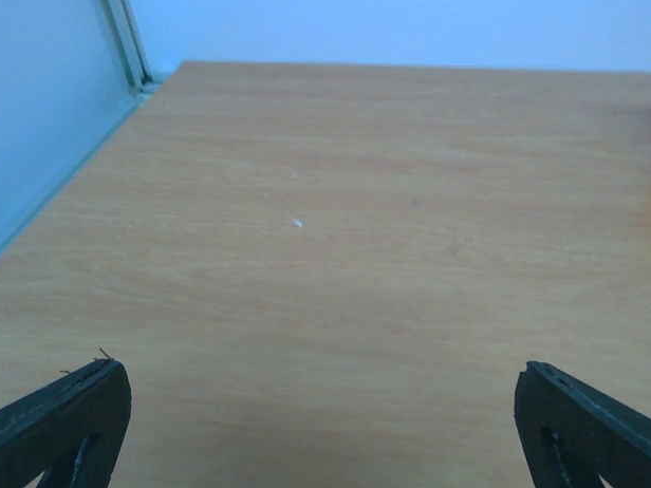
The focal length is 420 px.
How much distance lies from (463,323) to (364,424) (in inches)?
3.26

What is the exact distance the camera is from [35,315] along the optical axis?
0.244 meters

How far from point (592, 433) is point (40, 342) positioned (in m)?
0.263

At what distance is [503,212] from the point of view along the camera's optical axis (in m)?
0.306

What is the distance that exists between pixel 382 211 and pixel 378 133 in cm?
11.8

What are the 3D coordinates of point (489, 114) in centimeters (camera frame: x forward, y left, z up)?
(42.0, -16.7, 13.2)

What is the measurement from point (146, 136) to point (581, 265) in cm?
38.3

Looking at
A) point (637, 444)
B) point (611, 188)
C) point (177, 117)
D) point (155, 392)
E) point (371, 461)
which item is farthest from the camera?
point (177, 117)

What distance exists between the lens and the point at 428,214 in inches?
12.07

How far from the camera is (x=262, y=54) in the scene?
1.742 feet

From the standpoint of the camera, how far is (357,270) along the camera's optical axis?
0.267 meters

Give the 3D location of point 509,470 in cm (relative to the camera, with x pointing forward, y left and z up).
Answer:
(18.1, -8.0, -9.9)

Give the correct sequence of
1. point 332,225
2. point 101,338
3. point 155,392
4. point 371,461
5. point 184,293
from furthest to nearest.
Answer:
point 332,225 > point 184,293 > point 101,338 > point 155,392 > point 371,461

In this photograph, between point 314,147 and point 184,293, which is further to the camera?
point 314,147

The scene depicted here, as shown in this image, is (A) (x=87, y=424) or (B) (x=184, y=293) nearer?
(A) (x=87, y=424)

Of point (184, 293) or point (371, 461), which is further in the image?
point (184, 293)

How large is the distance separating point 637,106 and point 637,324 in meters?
0.309

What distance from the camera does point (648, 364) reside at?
0.216 metres

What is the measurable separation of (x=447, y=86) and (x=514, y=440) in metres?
0.395

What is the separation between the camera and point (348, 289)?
0.839 feet

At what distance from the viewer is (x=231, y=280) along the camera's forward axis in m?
0.262

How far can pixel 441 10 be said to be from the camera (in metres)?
0.475

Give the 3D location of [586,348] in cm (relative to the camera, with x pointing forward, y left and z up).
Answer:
(22.4, -14.1, -5.6)
